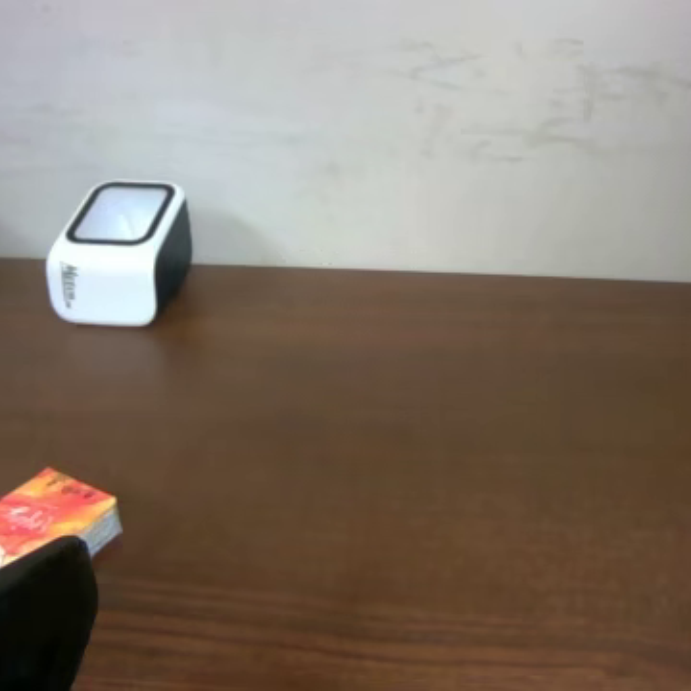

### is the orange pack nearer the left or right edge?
left

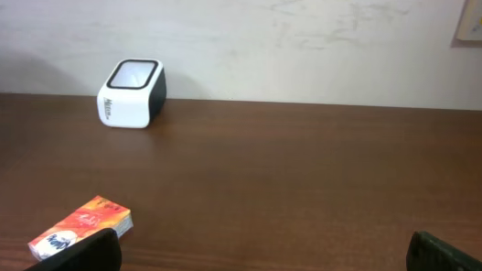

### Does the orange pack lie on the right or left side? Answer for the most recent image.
left

